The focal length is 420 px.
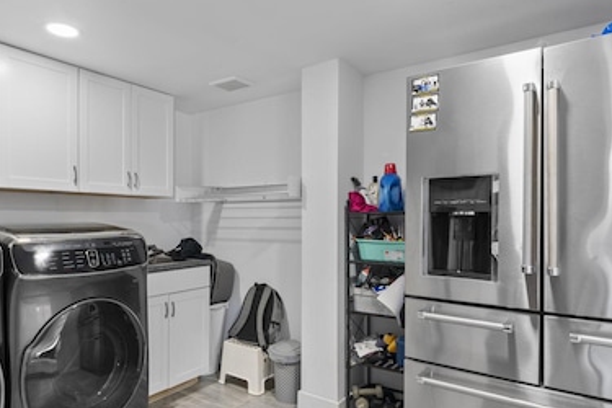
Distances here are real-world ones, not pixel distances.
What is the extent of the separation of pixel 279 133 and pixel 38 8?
189cm

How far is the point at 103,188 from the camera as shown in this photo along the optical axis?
2723 millimetres

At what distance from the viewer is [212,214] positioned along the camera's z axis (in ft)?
12.4

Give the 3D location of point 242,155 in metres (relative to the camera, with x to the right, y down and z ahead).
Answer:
(-0.58, -0.41, 3.61)

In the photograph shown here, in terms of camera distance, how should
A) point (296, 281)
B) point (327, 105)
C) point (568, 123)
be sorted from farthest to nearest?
point (296, 281)
point (327, 105)
point (568, 123)

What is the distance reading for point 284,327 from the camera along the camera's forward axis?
3316mm

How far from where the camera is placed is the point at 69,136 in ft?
8.28

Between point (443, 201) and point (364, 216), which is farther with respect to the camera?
point (364, 216)

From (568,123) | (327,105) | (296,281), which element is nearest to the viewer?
(568,123)

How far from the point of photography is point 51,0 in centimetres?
183

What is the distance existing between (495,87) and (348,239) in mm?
1240

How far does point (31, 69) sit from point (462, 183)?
7.98ft

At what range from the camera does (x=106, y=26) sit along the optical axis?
211 cm

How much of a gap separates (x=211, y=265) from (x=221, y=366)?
812mm

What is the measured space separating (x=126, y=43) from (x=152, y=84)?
2.33 feet

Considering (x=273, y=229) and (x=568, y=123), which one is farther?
(x=273, y=229)

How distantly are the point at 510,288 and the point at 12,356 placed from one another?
2042 mm

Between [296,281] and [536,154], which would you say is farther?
[296,281]

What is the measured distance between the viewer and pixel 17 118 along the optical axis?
2257mm

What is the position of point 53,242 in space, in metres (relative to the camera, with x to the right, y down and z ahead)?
(-1.16, 0.18, 1.77)

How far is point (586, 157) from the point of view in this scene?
63.8 inches

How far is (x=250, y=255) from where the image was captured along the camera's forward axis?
11.6 ft

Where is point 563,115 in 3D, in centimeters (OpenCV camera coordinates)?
(89, -31, 166)
